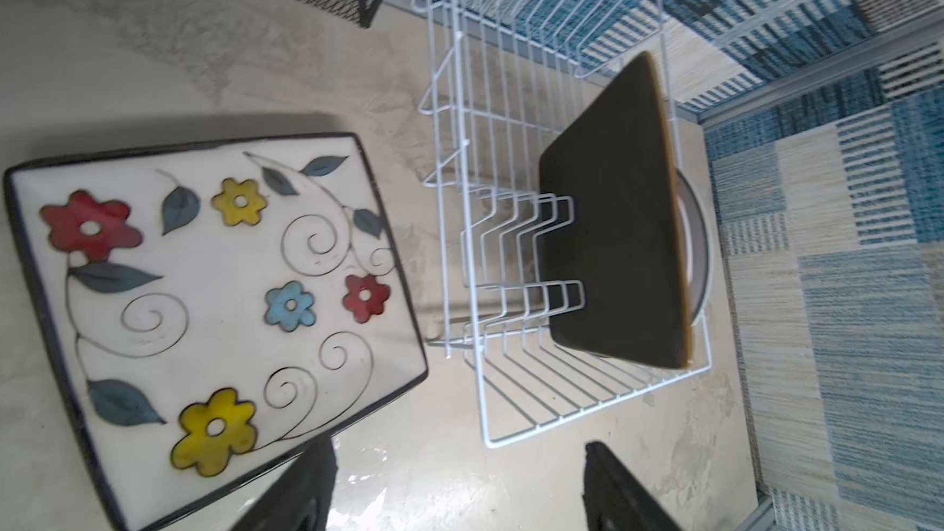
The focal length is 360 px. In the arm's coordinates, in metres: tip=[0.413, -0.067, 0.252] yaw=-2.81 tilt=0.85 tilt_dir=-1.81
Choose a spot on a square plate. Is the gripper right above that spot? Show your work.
Square plate: at (212, 261)
Where the gripper would land: (305, 385)
Error right in the image ≈ -0.068 m
Error up in the image ≈ 0.083 m
Image right, in the arm's axes = (cos(yaw), sin(yaw)) = (cos(-2.81), sin(-2.81)) = (-0.946, -0.326)
Image up, in the arm's axes = (-sin(yaw), cos(yaw)) = (0.326, -0.946)
Move = error right * image right + error up * image up = -0.068 * (-0.946, -0.326) + 0.083 * (0.326, -0.946) = (0.091, -0.056) m
Target = tip + move = (0.413, -0.067) + (0.091, -0.056) = (0.504, -0.123) m
Distance to move = sqrt(0.091^2 + (-0.056)^2) = 0.107 m
Lined up (within 0.02 m)? 0.107 >= 0.02, so no
